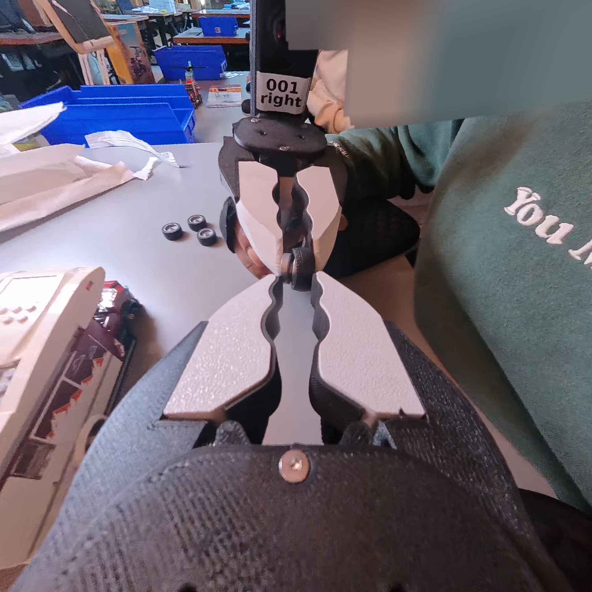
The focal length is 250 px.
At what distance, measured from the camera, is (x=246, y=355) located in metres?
0.080

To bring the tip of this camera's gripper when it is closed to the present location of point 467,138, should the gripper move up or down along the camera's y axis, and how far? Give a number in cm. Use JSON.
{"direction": "up", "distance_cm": 11.4}

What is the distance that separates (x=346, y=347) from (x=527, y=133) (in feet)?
0.614

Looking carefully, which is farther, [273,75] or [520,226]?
[273,75]

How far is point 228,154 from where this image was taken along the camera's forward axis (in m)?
0.176

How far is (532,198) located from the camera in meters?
0.147

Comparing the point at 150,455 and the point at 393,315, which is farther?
the point at 393,315

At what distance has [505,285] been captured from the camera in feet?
0.548

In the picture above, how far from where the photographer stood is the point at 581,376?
0.422ft

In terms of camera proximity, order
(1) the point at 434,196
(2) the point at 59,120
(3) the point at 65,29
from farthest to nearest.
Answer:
(3) the point at 65,29
(2) the point at 59,120
(1) the point at 434,196

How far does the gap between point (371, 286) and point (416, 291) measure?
0.046 metres

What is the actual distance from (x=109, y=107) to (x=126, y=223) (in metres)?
0.333

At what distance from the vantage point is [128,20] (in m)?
0.999

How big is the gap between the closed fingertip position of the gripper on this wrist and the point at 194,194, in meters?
0.347

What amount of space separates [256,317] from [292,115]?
194mm

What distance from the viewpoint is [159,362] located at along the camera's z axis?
7.7 centimetres

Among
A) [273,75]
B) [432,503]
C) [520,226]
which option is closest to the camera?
[432,503]

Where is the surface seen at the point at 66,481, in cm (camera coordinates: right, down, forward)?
(-13.5, 11.0, 14.7)

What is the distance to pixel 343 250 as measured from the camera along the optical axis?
0.285 m

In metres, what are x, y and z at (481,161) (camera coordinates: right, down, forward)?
(0.136, -0.099, 0.182)

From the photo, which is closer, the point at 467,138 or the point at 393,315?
the point at 467,138

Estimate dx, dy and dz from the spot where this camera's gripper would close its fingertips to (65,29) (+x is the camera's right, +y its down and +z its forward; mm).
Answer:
(-607, -692, 510)

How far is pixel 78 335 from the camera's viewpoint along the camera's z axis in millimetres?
163

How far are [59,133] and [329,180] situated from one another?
0.671 metres

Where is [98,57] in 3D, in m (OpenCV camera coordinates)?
(-0.668, -0.807, 0.840)

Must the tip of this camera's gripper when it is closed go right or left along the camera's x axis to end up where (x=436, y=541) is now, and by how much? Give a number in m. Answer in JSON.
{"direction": "right", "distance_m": 0.023}

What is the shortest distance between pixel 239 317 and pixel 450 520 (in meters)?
0.078
